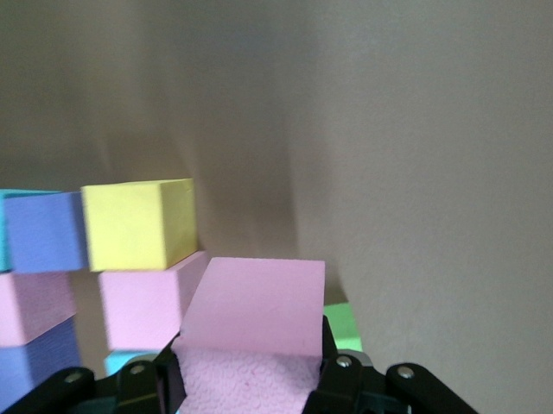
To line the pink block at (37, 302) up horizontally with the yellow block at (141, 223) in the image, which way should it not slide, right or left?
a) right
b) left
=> b)
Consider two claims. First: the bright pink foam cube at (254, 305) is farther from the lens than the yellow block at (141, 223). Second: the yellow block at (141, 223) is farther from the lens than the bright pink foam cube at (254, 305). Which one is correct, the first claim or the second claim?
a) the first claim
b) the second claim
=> b)
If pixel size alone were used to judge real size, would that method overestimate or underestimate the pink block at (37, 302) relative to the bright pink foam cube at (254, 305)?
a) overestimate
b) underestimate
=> b)
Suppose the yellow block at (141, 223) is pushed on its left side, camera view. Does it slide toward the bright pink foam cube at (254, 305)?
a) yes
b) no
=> a)
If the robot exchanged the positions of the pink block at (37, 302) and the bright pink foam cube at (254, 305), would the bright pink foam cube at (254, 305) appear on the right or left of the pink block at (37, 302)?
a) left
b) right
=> a)
